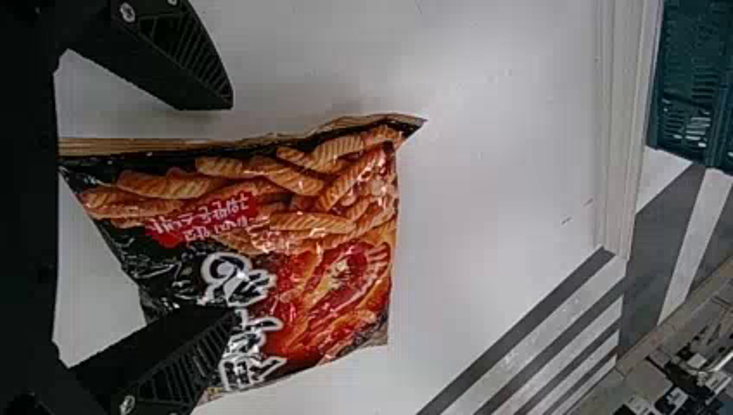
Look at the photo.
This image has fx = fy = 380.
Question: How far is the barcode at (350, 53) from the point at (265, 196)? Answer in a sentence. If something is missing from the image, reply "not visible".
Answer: not visible

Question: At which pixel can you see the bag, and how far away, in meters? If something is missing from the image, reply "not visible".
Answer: (294, 234), 0.202 m

